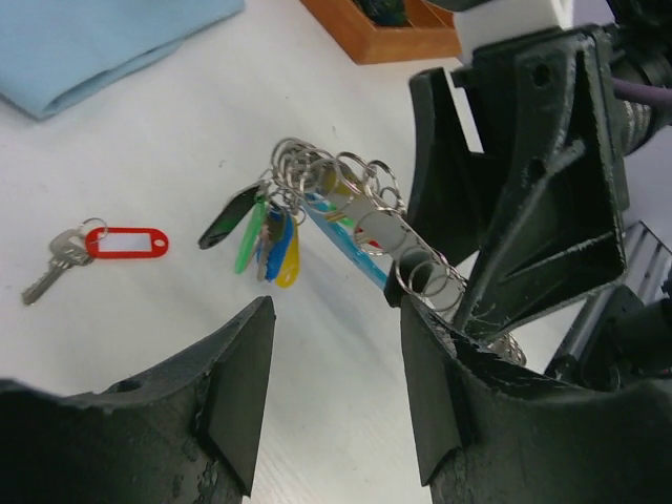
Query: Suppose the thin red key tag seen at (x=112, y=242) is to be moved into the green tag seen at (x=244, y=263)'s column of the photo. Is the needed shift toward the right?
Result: yes
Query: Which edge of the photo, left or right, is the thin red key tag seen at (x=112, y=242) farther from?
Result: right
